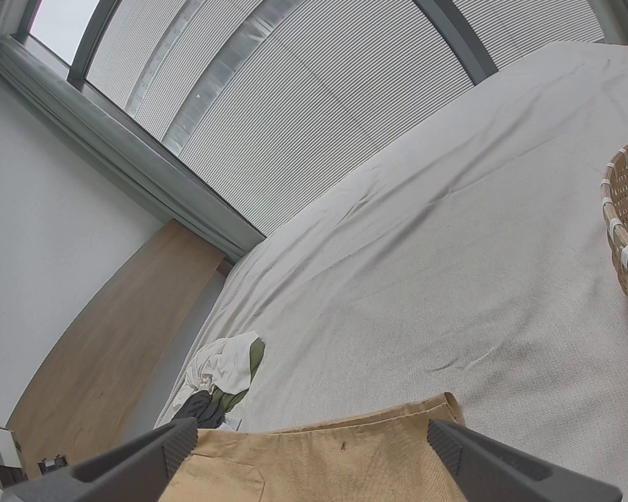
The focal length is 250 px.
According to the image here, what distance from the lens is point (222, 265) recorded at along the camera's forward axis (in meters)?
1.484

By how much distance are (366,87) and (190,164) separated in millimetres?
986

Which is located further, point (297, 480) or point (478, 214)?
point (478, 214)

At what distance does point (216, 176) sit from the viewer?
133.9 centimetres

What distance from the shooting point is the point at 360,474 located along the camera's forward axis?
0.180 m

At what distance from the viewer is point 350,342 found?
0.343 m

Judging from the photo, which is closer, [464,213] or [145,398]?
[464,213]

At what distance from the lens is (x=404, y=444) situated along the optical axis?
17.8cm

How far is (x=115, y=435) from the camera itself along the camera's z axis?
1.879 ft

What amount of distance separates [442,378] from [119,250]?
1434 mm

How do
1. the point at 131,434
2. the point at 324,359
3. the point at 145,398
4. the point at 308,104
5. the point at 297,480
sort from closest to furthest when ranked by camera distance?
the point at 297,480 → the point at 324,359 → the point at 131,434 → the point at 145,398 → the point at 308,104

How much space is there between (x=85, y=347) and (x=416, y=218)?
1.165 m

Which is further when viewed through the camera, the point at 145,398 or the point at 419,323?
the point at 145,398

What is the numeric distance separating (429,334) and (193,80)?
4.740 feet

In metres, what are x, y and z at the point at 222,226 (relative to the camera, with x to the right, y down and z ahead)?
(-0.506, -0.146, 1.358)

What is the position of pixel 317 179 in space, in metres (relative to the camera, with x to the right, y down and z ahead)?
(0.017, -0.364, 1.268)

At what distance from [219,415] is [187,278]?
939mm

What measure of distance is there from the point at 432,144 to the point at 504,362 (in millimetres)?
640

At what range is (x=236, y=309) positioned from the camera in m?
0.843

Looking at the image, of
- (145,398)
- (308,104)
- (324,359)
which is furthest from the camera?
(308,104)

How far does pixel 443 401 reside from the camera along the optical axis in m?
0.174

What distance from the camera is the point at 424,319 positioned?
0.913 feet

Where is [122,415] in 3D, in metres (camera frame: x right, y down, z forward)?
(-0.712, 0.567, 0.637)
